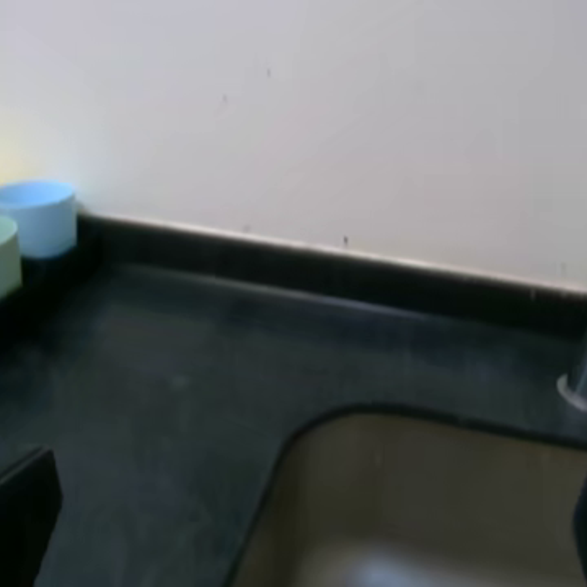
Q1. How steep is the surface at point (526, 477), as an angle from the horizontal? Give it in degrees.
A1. 7

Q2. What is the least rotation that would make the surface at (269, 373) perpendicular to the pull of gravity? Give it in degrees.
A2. 0

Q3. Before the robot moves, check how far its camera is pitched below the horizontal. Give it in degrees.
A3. 31

